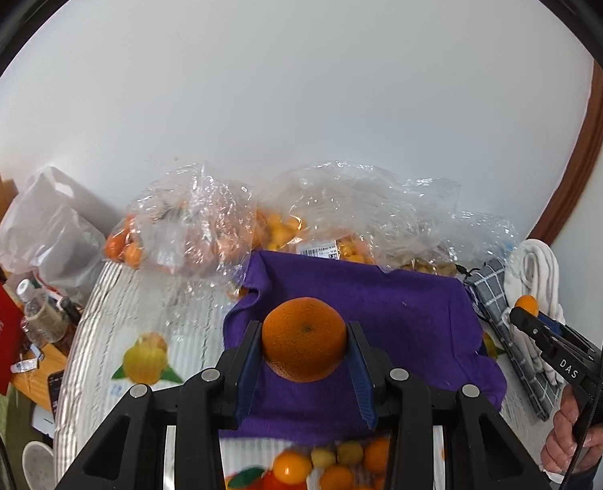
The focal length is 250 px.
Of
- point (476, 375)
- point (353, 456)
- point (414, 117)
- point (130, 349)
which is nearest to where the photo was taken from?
point (353, 456)

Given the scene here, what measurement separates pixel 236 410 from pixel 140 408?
0.031m

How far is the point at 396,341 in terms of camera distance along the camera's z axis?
28.2cm

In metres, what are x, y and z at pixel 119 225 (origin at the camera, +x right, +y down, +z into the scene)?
(-0.269, -0.035, 0.294)

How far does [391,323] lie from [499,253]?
0.235m

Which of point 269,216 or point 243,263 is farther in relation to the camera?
point 269,216

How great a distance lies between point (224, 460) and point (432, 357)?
276 millimetres

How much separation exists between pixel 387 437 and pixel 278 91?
1.410ft

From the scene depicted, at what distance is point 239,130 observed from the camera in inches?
12.84

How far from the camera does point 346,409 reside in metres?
0.210

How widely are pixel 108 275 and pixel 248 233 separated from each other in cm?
21.8

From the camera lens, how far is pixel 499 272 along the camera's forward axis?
1.206 ft

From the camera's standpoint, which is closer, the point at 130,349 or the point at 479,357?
the point at 130,349

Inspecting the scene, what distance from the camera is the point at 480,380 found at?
0.234m

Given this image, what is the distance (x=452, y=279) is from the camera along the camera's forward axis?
34.6 cm

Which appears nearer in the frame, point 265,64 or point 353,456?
point 353,456

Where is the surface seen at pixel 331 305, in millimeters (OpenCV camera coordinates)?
(39, 77, 309)

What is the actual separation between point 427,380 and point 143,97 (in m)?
0.557

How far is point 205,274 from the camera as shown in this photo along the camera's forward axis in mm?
285

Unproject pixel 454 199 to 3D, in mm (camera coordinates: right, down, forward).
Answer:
(233, -74, 321)

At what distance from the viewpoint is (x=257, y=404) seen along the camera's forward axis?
19.6cm

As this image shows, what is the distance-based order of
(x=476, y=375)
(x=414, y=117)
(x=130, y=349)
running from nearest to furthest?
(x=130, y=349), (x=476, y=375), (x=414, y=117)

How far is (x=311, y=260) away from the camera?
31.8 centimetres
